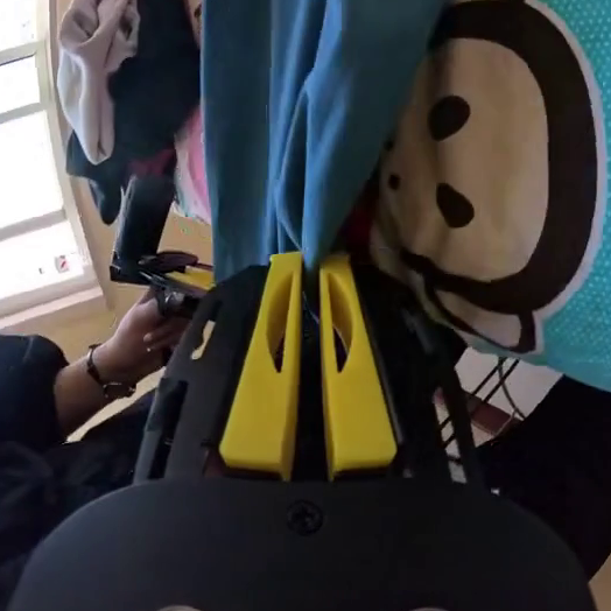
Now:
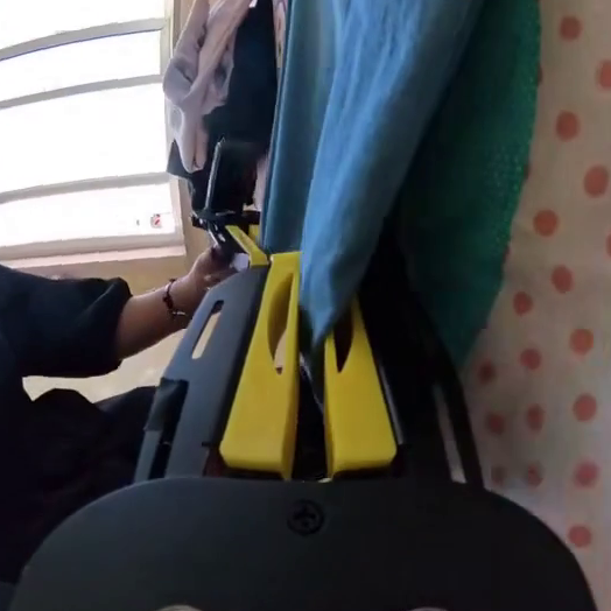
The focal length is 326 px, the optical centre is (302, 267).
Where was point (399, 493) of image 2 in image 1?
on the gripper
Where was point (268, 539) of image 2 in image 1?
on the gripper
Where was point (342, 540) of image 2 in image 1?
on the gripper
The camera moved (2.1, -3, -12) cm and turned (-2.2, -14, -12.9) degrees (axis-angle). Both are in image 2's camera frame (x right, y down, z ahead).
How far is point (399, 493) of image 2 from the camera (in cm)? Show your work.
In image 1: it moves with the camera, so can't triangulate
Depth ≈ 4.7 cm
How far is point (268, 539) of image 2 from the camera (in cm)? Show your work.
In image 1: it moves with the camera, so can't triangulate
Depth ≈ 4.1 cm
